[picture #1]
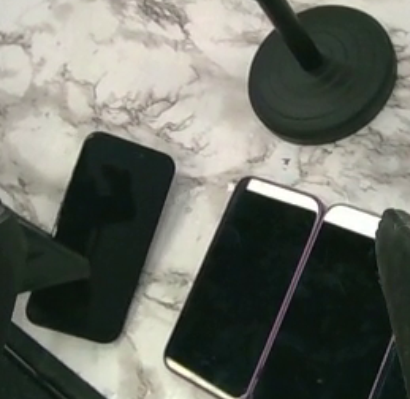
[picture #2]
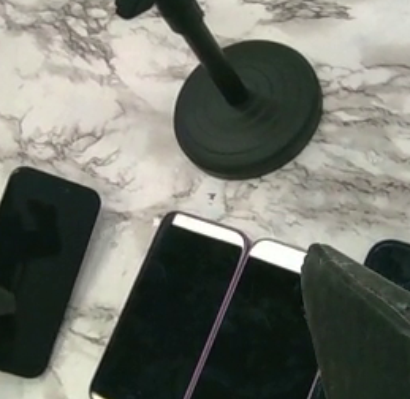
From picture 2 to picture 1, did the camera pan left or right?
Left.

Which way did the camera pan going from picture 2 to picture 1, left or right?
Left.

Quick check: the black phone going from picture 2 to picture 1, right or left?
Right.

